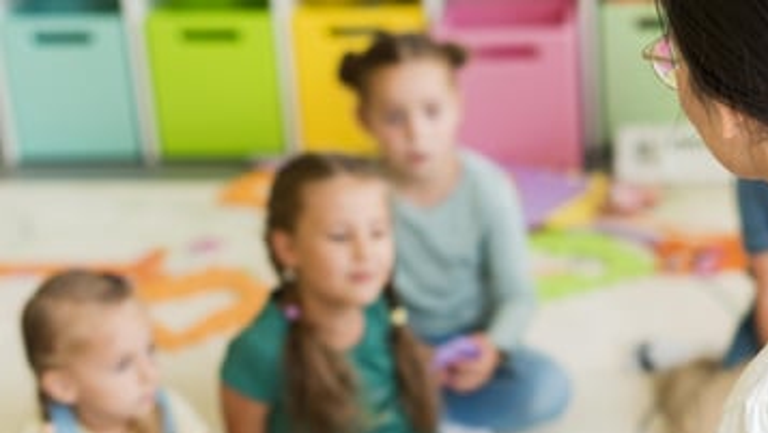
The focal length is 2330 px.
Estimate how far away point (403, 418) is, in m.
3.242
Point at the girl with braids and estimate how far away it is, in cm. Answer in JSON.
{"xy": [368, 414], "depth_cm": 319.5}
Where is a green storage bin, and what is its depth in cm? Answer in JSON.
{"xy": [216, 82], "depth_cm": 491.3}
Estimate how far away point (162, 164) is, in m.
4.993
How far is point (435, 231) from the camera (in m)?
3.570
